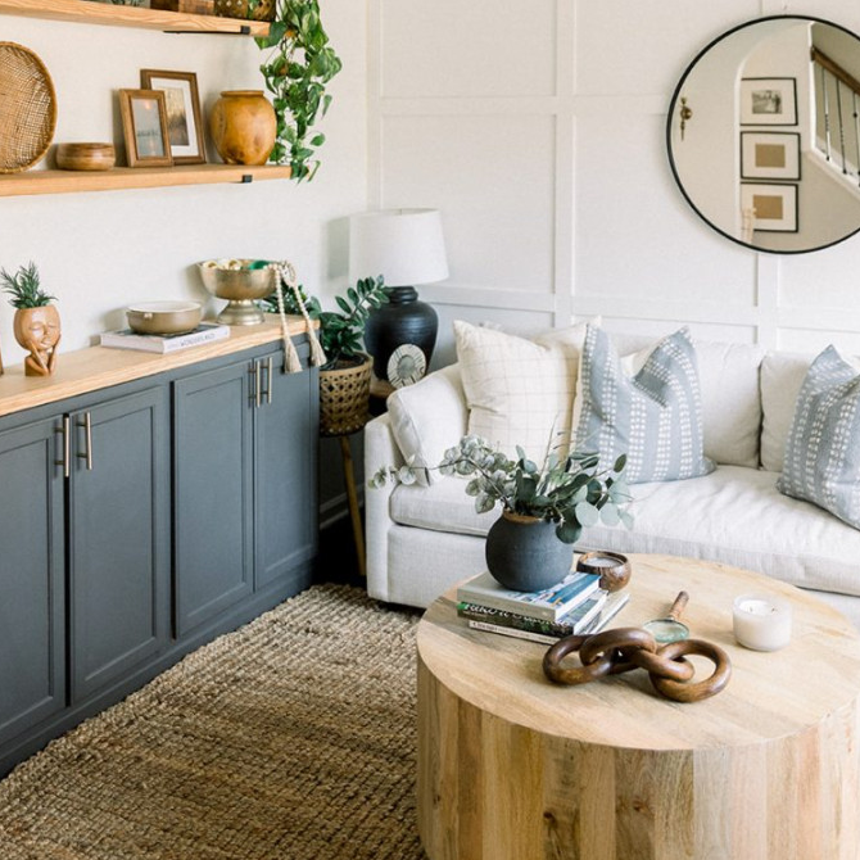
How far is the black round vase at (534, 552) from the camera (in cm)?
270.1
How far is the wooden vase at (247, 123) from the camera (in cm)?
408.6
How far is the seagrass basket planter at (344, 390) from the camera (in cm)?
432.8
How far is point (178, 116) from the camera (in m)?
4.055
